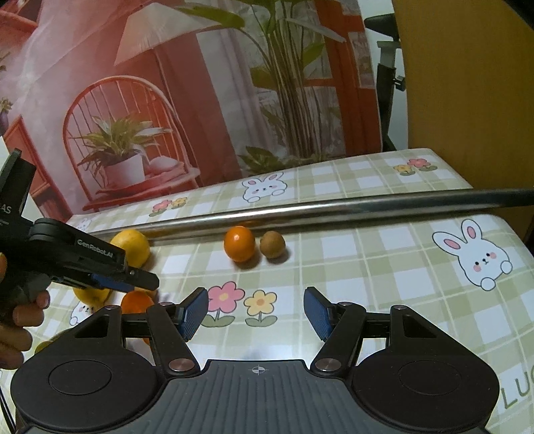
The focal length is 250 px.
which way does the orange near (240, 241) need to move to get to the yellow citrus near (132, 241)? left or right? left
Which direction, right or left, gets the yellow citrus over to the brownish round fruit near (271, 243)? right
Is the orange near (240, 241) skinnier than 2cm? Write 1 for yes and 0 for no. 0
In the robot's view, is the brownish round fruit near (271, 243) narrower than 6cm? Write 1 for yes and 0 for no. 1
